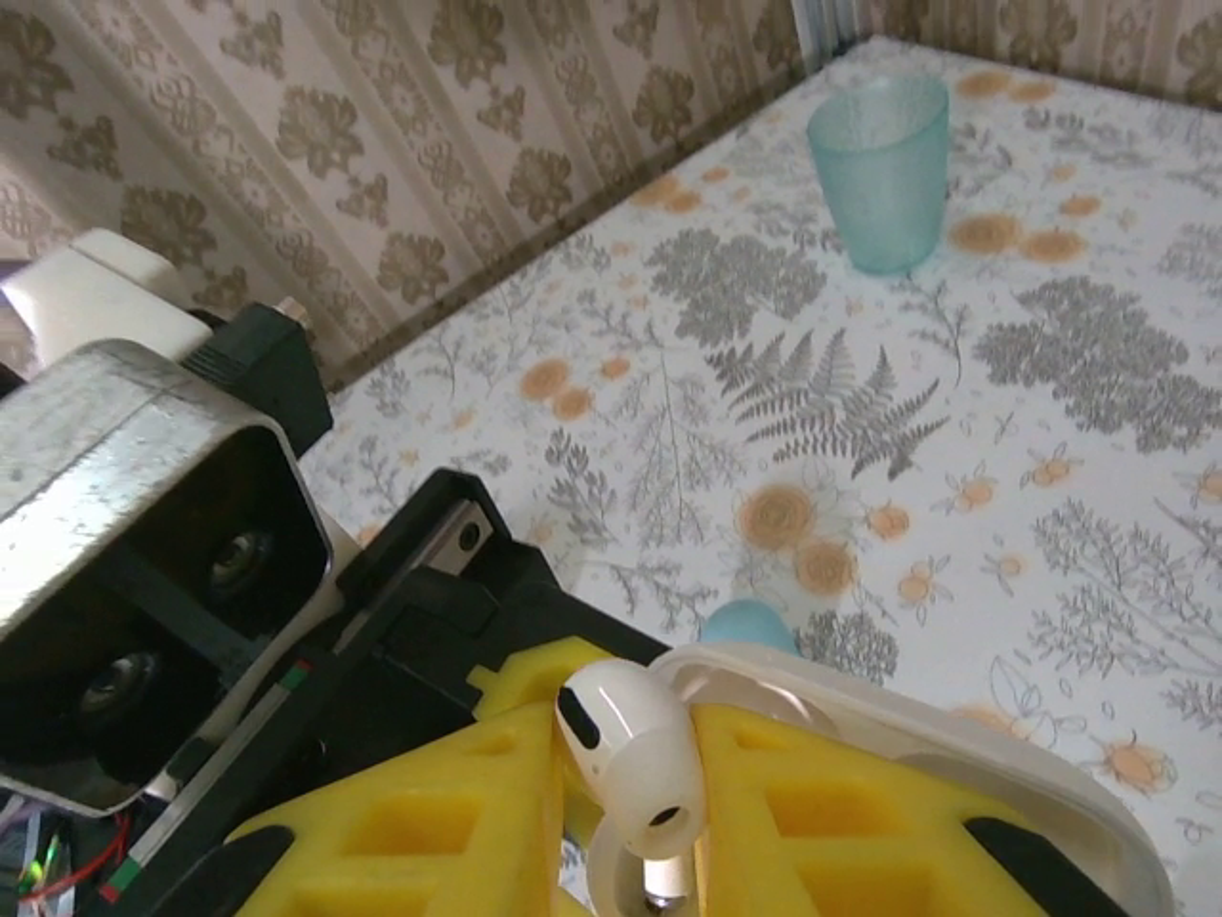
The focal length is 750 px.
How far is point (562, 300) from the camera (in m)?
0.595
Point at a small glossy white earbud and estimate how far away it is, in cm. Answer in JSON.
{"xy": [615, 723], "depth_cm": 7.9}
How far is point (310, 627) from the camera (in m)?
0.135
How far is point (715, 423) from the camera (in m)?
0.453
